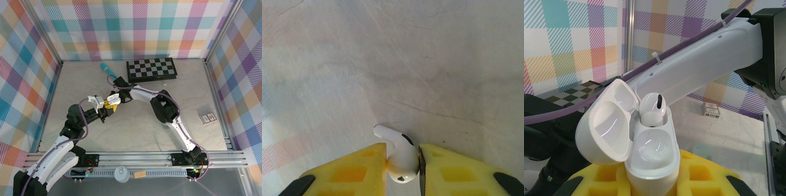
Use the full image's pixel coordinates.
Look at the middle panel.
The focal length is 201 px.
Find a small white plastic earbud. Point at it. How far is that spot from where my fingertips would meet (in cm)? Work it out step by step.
Where the fingertips would meet: at (403, 153), depth ≈ 9.3 cm
Small white plastic earbud: at (394, 139), depth ≈ 9.8 cm
Forward = object depth - fingertip depth = 9.8 - 9.3 = 0.5 cm
Right of the fingertips ≈ -0.4 cm
Down from the fingertips ≈ -0.5 cm
Straight-line distance = sqrt(forward^2 + right^2 + down^2) = sqrt(0.5^2 + (-0.4)^2 + (-0.5)^2) = 0.8 cm
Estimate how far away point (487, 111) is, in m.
0.07
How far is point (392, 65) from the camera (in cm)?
9.4
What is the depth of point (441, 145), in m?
0.09
